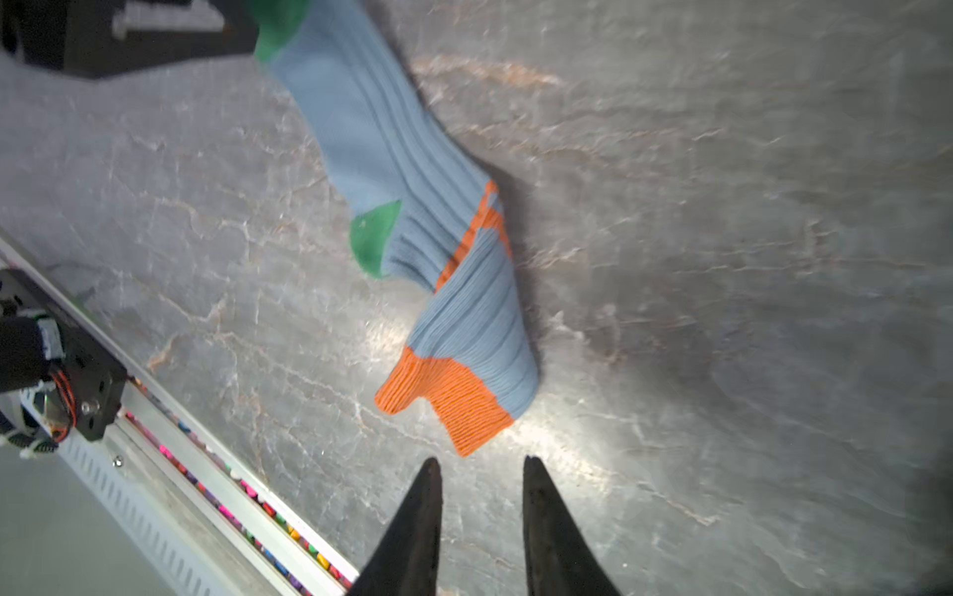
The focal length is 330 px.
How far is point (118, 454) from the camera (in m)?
0.287
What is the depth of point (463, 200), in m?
0.184
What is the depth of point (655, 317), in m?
0.159
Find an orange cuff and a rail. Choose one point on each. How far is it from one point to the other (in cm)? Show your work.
Orange cuff: pixel (454, 398), depth: about 17.7 cm
Rail: pixel (207, 464), depth: about 25.8 cm
Gap in the image plane: about 21.1 cm
Depth gap = 25.8 - 17.7 = 8.1 cm
Straight-line distance = sqrt(gap in the image plane^2 + depth gap^2) = sqrt(21.1^2 + 8.1^2) = 22.6 cm
